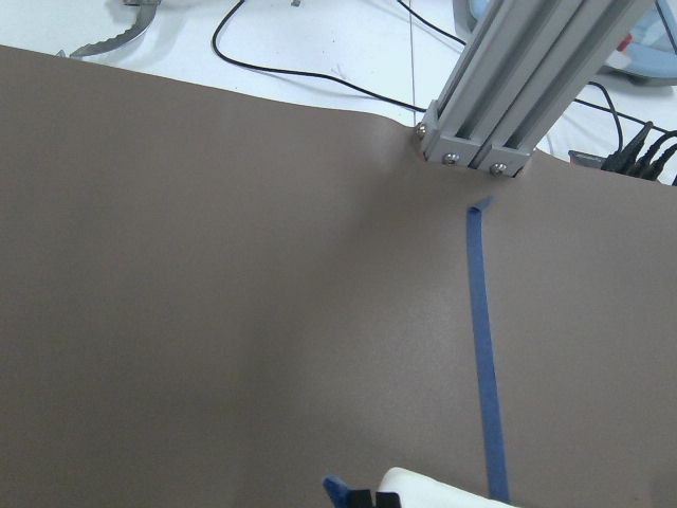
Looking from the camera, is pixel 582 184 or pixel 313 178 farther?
pixel 582 184

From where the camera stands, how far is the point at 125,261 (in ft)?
0.782

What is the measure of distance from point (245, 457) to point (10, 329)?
11.5cm

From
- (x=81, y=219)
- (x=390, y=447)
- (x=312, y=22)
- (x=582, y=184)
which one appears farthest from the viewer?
(x=312, y=22)

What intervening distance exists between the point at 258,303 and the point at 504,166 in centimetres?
18.3

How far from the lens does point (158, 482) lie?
0.195 metres

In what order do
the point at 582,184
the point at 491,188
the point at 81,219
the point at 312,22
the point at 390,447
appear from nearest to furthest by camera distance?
the point at 390,447 → the point at 81,219 → the point at 491,188 → the point at 582,184 → the point at 312,22

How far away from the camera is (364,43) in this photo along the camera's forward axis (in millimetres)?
545

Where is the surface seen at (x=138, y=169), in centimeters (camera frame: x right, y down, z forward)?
(-10.9, -4.7, 26.6)

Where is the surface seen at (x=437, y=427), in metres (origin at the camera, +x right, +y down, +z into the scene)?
(0.046, 0.080, 0.233)

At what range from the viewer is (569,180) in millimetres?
343

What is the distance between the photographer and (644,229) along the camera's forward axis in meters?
0.336

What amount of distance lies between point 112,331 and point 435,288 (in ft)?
0.538

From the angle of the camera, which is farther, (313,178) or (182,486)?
(313,178)

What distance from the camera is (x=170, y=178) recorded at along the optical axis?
0.268 meters

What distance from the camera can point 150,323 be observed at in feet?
0.743

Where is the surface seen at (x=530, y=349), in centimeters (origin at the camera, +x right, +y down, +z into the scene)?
(10.4, 5.0, 26.7)

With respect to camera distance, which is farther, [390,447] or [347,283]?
[347,283]

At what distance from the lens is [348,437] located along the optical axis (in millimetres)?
221

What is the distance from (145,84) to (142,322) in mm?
156

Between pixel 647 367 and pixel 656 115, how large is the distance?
1.424 feet

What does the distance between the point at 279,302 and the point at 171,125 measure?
127 mm

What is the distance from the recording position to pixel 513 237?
30.4 cm
